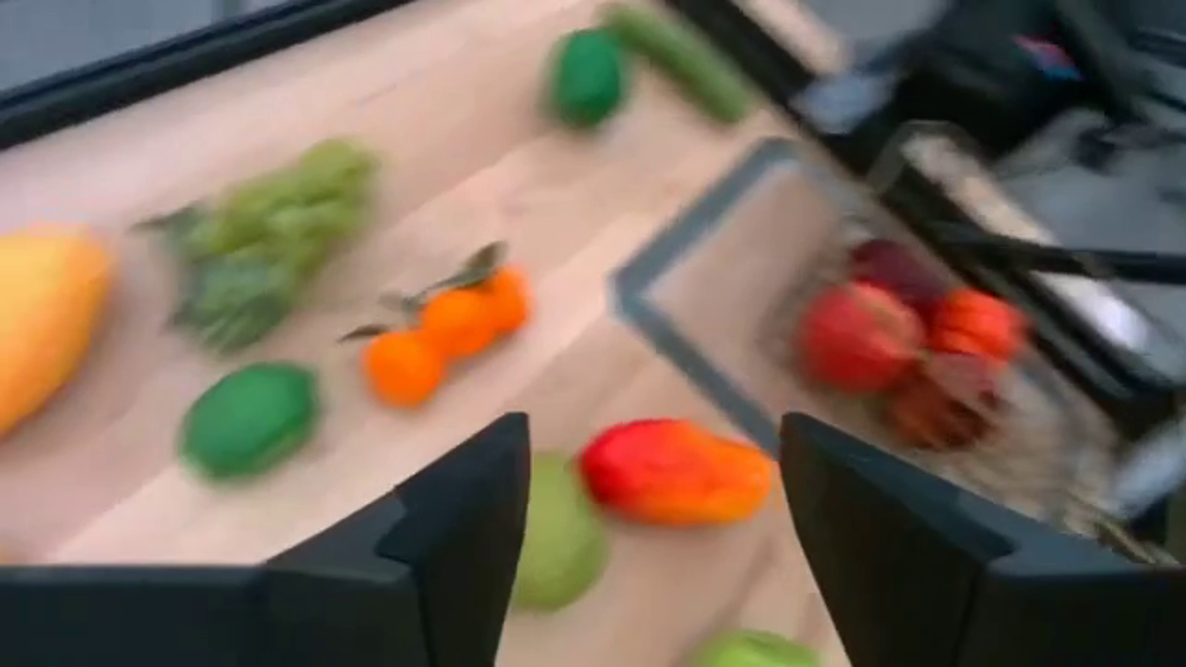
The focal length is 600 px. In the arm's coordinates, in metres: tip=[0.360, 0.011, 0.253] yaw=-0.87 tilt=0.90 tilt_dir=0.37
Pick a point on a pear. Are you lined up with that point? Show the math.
Pear: pixel (555, 538)
Going straight down, the gripper lands at: (434, 579)
Error right in the image ~ 0.043 m
Error up in the image ~ 0.014 m
Image right, in the arm's axes = (cos(yaw), sin(yaw)) = (cos(-0.87), sin(-0.87)) = (0.645, -0.764)
Image up, in the arm's axes = (-sin(yaw), cos(yaw)) = (0.764, 0.645)
Move = error right * image right + error up * image up = 0.043 * (0.645, -0.764) + 0.014 * (0.764, 0.645) = (0.038, -0.024) m
Target = tip + move = (0.360, 0.011) + (0.038, -0.024) = (0.398, -0.013) m
Length of the move = sqrt(0.038**2 + (-0.024)**2) = 0.045 m
Lined up (within 0.02 m)? 0.045 >= 0.02, so no
